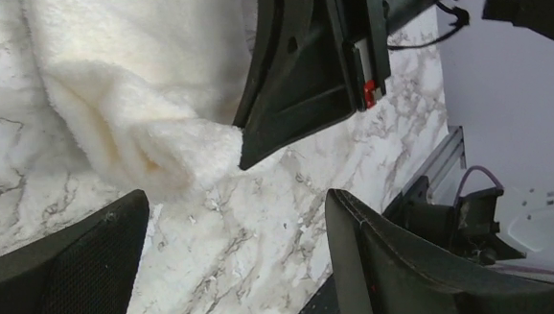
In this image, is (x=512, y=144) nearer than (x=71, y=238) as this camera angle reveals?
No

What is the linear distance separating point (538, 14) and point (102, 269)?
10.46 inches

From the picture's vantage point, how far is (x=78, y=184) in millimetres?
226

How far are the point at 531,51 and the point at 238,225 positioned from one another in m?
0.625

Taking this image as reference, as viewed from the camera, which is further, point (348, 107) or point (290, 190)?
point (290, 190)

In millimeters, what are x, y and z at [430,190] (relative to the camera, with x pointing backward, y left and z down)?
(-697, -252, 55)

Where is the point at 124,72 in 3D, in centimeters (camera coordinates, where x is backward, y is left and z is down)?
(-20.5, 7.8, -4.3)

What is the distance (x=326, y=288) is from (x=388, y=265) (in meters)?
0.383

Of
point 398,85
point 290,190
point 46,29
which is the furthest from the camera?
point 398,85

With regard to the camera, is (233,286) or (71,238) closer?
(71,238)

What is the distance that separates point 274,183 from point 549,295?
1.076 ft

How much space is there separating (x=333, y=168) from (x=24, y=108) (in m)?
0.316

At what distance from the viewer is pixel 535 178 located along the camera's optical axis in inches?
31.03

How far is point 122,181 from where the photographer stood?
21.6 cm

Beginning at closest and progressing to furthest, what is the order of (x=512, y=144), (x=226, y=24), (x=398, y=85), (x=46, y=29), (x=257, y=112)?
(x=46, y=29), (x=257, y=112), (x=226, y=24), (x=398, y=85), (x=512, y=144)

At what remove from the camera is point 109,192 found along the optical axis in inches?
9.53

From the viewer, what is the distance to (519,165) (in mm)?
795

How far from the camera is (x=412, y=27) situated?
63.3 cm

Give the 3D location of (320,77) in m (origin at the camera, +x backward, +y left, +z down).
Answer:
(-0.249, -0.026, -0.048)

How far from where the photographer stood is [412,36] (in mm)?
634

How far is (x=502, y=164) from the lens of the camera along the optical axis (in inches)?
32.01

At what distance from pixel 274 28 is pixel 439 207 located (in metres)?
0.438

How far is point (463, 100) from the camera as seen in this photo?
2.626 ft
